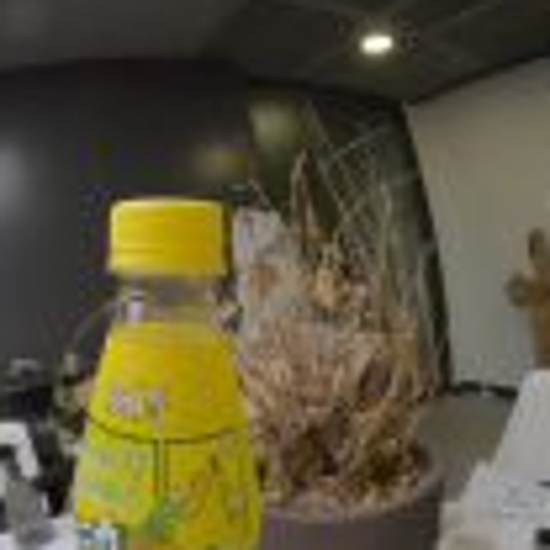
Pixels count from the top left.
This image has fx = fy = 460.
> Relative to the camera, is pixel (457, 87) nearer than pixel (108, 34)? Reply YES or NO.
NO
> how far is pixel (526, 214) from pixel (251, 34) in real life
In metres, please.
Straight line: 2.39m.
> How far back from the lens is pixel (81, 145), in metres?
2.33m from the camera.
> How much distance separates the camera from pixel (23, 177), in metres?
Roughly 2.15m.
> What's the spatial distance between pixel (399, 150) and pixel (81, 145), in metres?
The distance is about 2.71m.
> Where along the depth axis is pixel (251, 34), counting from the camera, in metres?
Somewhere near 2.64m.
